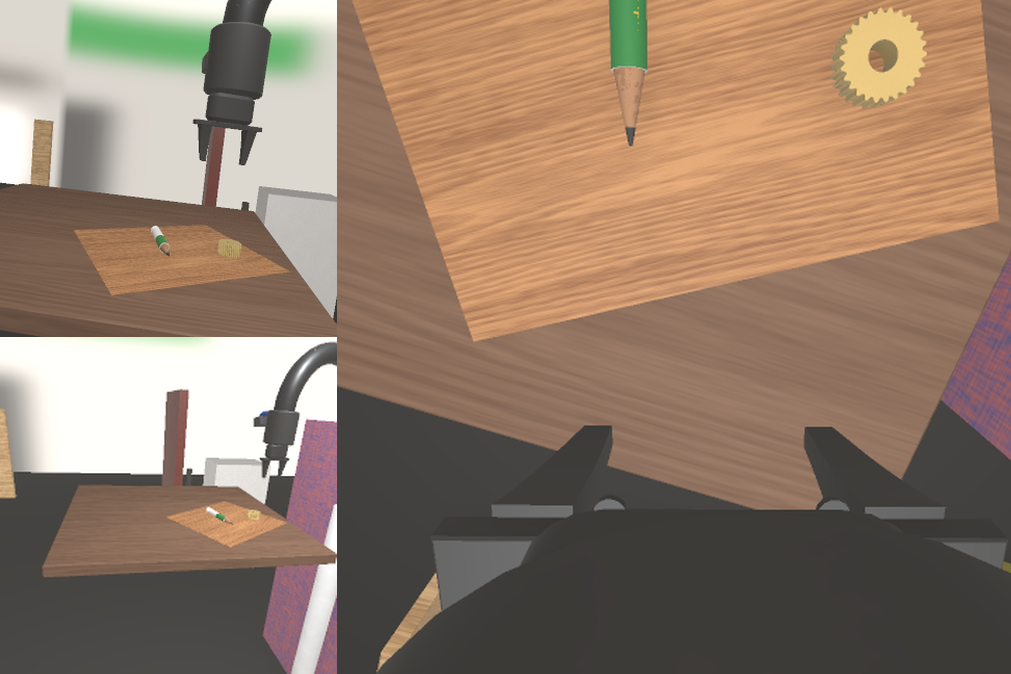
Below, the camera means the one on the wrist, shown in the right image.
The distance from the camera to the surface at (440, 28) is 10.4 in.
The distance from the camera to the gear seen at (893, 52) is 9.6 in.
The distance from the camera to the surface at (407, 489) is 53.8 in.
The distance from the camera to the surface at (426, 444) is 52.4 in.
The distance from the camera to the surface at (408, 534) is 55.2 in.
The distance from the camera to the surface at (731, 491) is 12.8 in.
